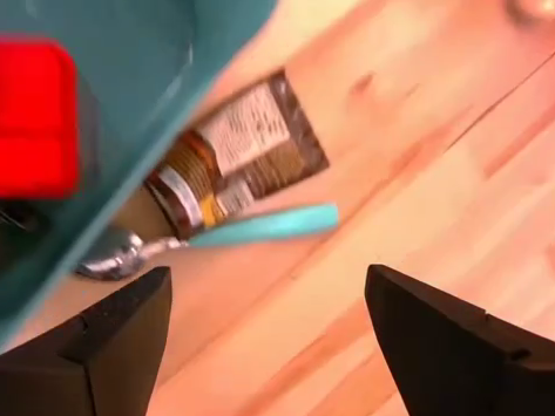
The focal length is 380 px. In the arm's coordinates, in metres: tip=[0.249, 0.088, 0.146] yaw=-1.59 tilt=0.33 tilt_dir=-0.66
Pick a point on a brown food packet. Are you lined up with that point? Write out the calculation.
Brown food packet: at (238, 152)
Spot straight below the gripper: (209, 226)
Offset right in the picture ~ 0.021 m
Offset up in the picture ~ 0.047 m
Picture right, in the arm's axes = (cos(yaw), sin(yaw)) = (cos(-1.59), sin(-1.59)) = (-0.019, -1.000)
Picture up, in the arm's axes = (-sin(yaw), cos(yaw)) = (1.000, -0.019)
Move = offset right * picture right + offset up * picture up = 0.021 * (-0.019, -1.000) + 0.047 * (1.000, -0.019) = (0.047, -0.022) m
Goal = tip + move = (0.249, 0.088) + (0.047, -0.022) = (0.296, 0.066) m
Distance to move = sqrt(0.047**2 + (-0.022)**2) = 0.052 m
Lined up (within 0.02 m)? 0.052 >= 0.02, so no
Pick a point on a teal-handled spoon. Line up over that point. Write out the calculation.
Teal-handled spoon: at (244, 225)
Spot straight below the gripper: (209, 226)
Offset right in the picture ~ 0.025 m
Offset up in the picture ~ -0.002 m
Picture right, in the arm's axes = (cos(yaw), sin(yaw)) = (cos(-1.59), sin(-1.59)) = (-0.019, -1.000)
Picture up, in the arm's axes = (-sin(yaw), cos(yaw)) = (1.000, -0.019)
Move = offset right * picture right + offset up * picture up = 0.025 * (-0.019, -1.000) + (-0.002) * (1.000, -0.019) = (-0.002, -0.025) m
Goal = tip + move = (0.249, 0.088) + (-0.002, -0.025) = (0.247, 0.063) m
Distance to move = sqrt((-0.002)**2 + (-0.025)**2) = 0.025 m
Lined up before the move (within 0.02 m)? 0.025 >= 0.02, so no
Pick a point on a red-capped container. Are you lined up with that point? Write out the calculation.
Red-capped container: at (14, 115)
Spot straight below the gripper: (209, 226)
Offset right in the picture ~ -0.090 m
Offset up in the picture ~ 0.056 m
Picture right, in the arm's axes = (cos(yaw), sin(yaw)) = (cos(-1.59), sin(-1.59)) = (-0.019, -1.000)
Picture up, in the arm's axes = (-sin(yaw), cos(yaw)) = (1.000, -0.019)
Move = offset right * picture right + offset up * picture up = -0.090 * (-0.019, -1.000) + 0.056 * (1.000, -0.019) = (0.058, 0.089) m
Goal = tip + move = (0.249, 0.088) + (0.058, 0.089) = (0.307, 0.177) m
Distance to move = sqrt(0.058**2 + 0.089**2) = 0.106 m
Lined up (within 0.02 m)? 0.106 >= 0.02, so no
